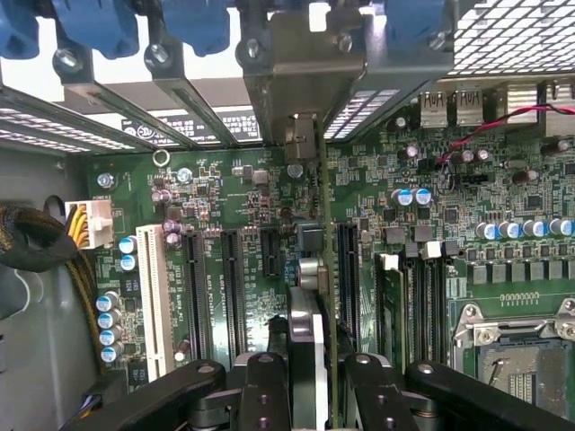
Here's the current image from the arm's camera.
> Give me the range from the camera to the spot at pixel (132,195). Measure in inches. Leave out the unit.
7.3
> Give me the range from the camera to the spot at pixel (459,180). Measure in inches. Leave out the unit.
7.2
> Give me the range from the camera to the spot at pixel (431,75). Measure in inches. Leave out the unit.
3.2
